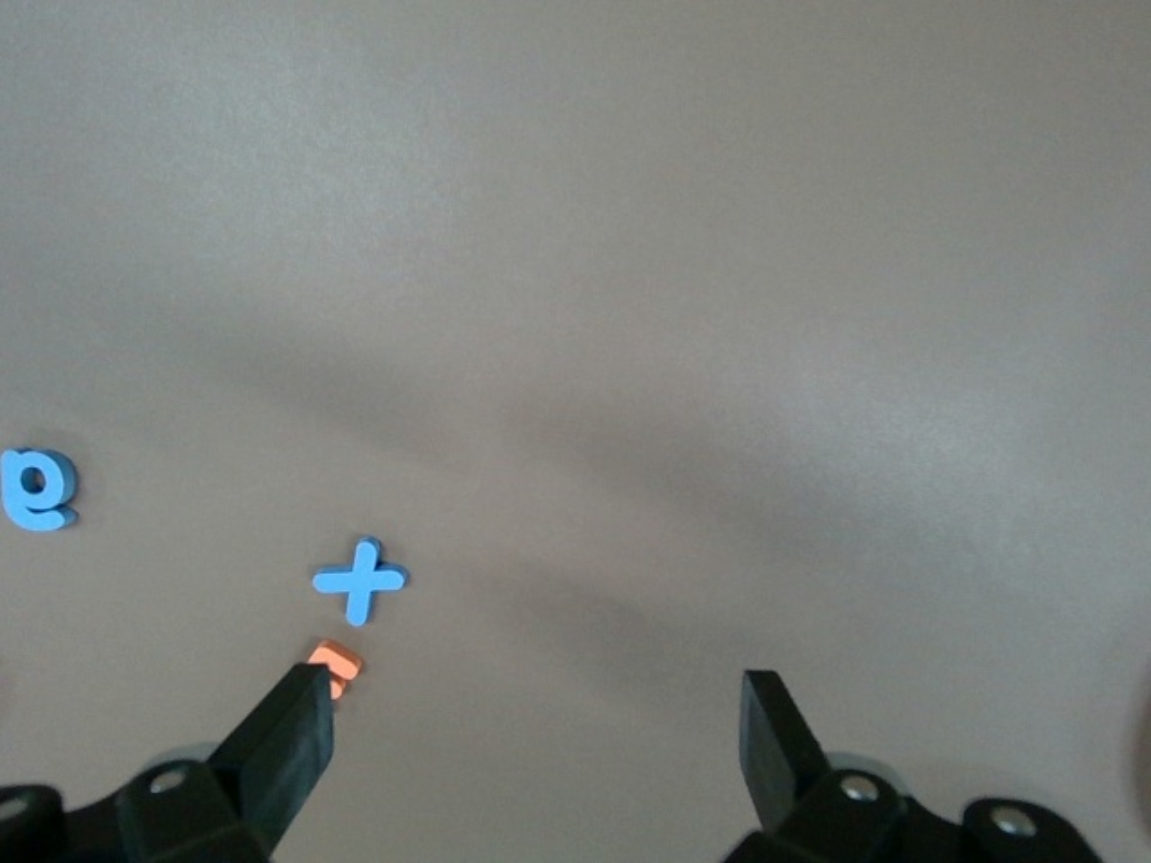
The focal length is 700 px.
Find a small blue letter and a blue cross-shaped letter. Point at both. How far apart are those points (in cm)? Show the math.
Small blue letter: pixel (38, 477), depth: about 28.6 cm
Blue cross-shaped letter: pixel (369, 576), depth: about 29.5 cm
Difference in the image plane: about 14.2 cm
Depth difference = 29.5 - 28.6 = 0.9 cm
Straight-line distance = sqrt(difference in the image plane^2 + depth difference^2) = sqrt(14.2^2 + 0.9^2) = 14.2 cm
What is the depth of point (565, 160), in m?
0.276
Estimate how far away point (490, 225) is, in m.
0.279
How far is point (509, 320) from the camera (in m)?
0.286
